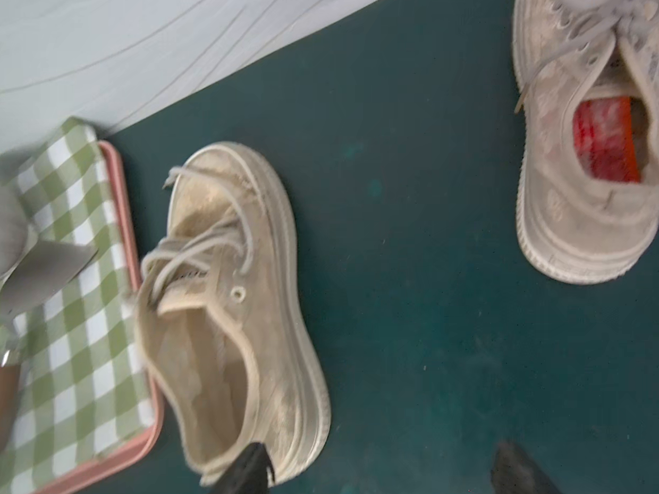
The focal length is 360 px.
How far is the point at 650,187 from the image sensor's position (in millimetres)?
155

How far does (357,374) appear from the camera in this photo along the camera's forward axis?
271mm

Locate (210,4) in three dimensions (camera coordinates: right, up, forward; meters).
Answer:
(-0.102, 0.199, 0.339)

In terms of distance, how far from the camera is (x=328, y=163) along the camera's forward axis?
0.330 metres

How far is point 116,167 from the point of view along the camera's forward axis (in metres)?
0.401

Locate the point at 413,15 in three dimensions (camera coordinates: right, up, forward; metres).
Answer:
(0.081, 0.202, 0.338)

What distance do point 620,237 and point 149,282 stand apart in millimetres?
279

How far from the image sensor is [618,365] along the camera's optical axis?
0.210 metres

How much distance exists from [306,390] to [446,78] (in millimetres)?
265

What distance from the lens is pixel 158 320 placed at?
0.243 meters

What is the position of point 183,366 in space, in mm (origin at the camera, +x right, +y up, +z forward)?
(-93, -73, 241)

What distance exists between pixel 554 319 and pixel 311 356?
0.175 metres

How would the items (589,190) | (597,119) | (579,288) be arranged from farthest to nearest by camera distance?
(579,288)
(597,119)
(589,190)

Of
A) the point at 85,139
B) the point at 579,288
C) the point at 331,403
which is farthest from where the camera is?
the point at 85,139

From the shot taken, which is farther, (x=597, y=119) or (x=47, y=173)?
(x=47, y=173)

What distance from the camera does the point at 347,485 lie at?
252mm

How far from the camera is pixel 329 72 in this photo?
1.168ft

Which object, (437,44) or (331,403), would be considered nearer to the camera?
(331,403)

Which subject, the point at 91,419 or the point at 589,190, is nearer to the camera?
the point at 589,190

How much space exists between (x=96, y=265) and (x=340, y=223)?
9.89 inches

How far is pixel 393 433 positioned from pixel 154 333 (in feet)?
0.570

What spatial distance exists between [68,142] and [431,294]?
1.333 feet

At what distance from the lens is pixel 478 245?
0.262m
